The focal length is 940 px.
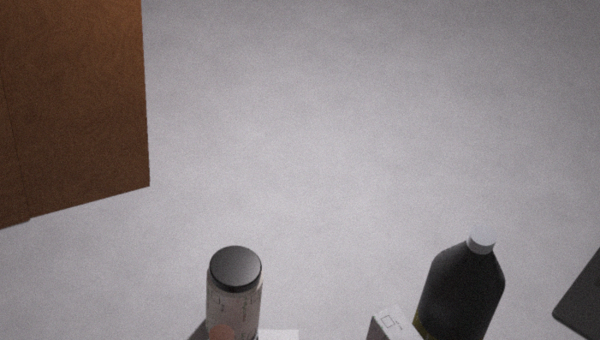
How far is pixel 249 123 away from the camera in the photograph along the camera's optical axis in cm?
154.1

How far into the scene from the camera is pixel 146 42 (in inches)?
65.09

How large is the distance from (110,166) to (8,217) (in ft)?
0.53

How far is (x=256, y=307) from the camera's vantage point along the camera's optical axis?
1.21 meters

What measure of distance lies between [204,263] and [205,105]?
323mm

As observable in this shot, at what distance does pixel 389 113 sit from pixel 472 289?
59.2 cm

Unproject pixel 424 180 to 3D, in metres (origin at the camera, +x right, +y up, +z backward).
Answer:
(0.199, -0.016, -1.491)

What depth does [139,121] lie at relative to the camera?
1.32 m

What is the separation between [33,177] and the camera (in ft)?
4.31

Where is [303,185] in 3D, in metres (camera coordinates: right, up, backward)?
(0.005, -0.024, -1.461)

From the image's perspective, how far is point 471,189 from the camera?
1486 mm

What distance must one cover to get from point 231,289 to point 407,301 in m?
0.30

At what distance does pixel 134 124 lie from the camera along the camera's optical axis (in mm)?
1324

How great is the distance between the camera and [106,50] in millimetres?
1206

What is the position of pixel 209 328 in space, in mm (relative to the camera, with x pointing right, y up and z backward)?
(-121, -211, -1249)

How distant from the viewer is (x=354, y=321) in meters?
1.30
